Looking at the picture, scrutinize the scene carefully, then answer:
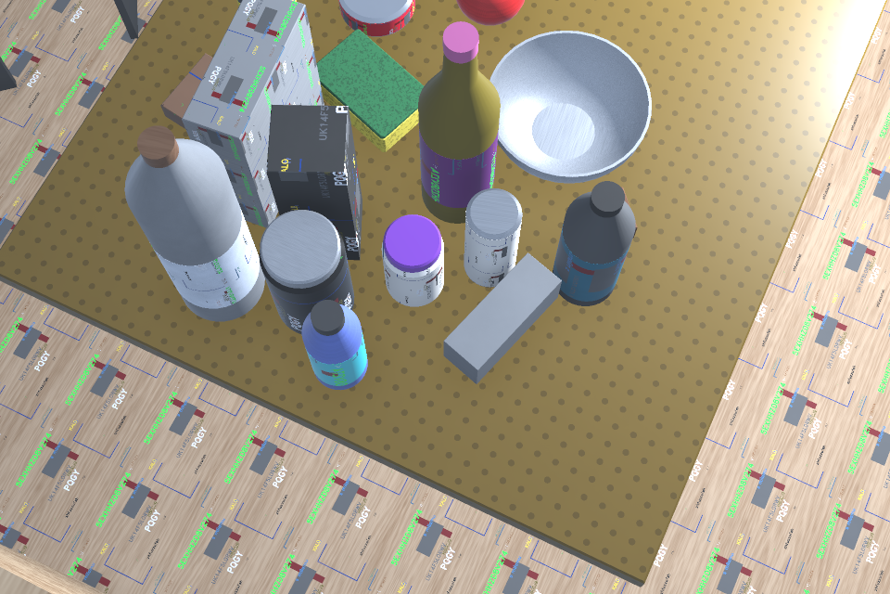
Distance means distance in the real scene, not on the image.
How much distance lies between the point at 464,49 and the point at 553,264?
30.9 cm

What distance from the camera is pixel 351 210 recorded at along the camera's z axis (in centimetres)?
116.2

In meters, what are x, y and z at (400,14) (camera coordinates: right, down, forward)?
(-0.048, -0.309, 1.342)

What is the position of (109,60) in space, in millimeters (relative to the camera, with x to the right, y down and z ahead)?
(-630, -444, 2306)

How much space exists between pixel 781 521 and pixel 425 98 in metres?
1.195

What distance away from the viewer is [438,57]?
1359 mm

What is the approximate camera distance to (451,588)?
1972mm

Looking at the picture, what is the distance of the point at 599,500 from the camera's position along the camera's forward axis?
3.904ft

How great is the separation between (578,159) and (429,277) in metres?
0.238

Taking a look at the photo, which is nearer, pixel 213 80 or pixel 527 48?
pixel 213 80

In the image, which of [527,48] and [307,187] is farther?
[527,48]

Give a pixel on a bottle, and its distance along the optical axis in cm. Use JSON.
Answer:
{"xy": [457, 128], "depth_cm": 110.5}

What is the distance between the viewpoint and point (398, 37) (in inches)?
53.85

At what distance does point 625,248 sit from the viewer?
113.5 cm

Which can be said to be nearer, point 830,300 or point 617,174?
point 617,174

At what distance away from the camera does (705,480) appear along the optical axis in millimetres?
2033

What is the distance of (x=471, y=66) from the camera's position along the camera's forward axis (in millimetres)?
1043

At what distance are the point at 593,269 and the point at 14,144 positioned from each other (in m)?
1.450

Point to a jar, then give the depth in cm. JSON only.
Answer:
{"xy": [304, 264], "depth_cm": 111.4}
